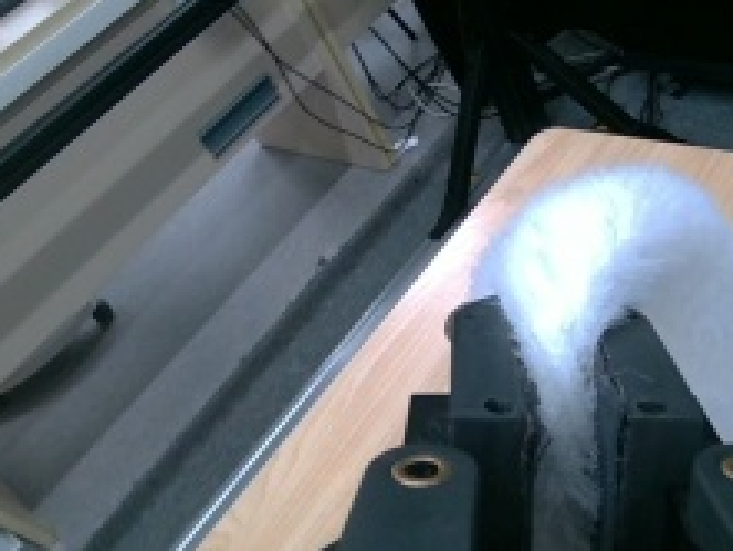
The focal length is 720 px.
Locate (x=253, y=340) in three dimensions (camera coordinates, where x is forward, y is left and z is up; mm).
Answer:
(1676, 249, -149)

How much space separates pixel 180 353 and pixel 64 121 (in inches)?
32.49

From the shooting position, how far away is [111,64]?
1083 mm

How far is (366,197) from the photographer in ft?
6.08

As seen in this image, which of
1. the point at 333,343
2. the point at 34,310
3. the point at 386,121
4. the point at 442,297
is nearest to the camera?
the point at 442,297

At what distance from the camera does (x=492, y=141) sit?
1.83 m

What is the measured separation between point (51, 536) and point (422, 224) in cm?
101.7

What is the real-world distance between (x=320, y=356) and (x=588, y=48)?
39.68 inches

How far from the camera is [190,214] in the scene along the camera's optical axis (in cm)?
217.6

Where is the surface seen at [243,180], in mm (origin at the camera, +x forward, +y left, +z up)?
(2170, 345, 271)

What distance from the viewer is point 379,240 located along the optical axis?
5.625ft

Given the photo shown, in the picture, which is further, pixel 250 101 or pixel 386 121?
pixel 386 121

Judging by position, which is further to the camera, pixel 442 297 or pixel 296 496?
pixel 442 297

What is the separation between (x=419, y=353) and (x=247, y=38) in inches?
45.10

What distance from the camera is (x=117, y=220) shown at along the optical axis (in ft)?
4.90

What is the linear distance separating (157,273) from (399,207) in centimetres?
71.5

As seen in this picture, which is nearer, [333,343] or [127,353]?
[333,343]

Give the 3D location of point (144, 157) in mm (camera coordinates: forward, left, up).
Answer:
(1495, 427, 229)

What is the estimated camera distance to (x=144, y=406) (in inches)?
66.79

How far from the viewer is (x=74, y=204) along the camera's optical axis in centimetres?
143.4

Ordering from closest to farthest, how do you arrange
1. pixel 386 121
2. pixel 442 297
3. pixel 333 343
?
pixel 442 297, pixel 333 343, pixel 386 121

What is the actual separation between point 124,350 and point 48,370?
9.44 inches

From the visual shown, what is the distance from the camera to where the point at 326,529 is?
0.53m
